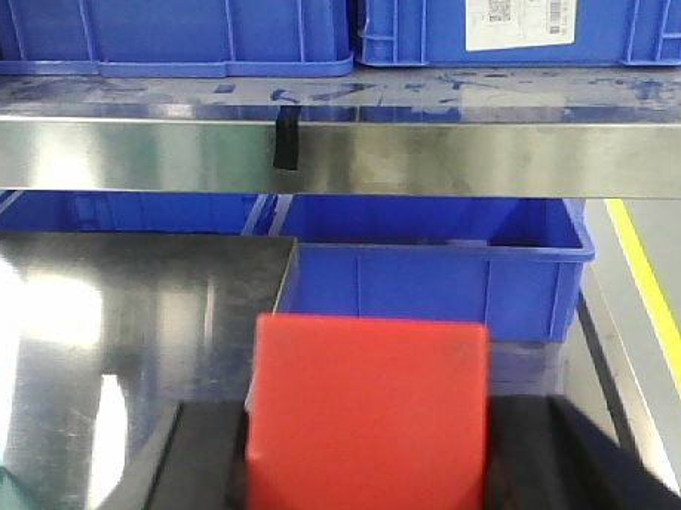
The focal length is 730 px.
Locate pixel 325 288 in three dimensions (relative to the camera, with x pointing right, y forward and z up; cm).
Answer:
(-2.2, 110.6, -5.0)

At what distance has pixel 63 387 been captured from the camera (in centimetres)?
44.5

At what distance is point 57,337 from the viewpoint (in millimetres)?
489

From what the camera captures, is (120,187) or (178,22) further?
(178,22)

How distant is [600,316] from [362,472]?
108.6 cm

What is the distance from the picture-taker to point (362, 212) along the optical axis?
1.343 metres

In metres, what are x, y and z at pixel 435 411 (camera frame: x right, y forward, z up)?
(0.014, 0.105, -0.022)

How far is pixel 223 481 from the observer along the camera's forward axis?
0.093 m

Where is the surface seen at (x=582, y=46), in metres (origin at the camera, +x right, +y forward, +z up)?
(0.224, 0.676, 0.194)

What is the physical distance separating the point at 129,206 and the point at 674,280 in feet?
4.350

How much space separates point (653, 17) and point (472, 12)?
0.161 m

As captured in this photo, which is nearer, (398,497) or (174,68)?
(398,497)

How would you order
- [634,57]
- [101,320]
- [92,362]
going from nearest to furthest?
[92,362]
[101,320]
[634,57]

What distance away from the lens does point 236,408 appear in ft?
0.354

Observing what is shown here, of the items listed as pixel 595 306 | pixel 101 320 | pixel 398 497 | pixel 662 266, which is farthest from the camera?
pixel 662 266

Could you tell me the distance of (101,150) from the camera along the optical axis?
1.822 feet

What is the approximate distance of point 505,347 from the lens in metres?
1.113

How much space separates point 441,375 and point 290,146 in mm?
447

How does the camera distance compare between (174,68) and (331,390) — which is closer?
(331,390)

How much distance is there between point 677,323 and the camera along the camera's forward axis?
1.687 meters

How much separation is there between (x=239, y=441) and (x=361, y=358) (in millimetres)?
20

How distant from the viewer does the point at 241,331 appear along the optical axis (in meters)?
0.488

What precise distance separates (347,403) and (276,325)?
1.5 centimetres
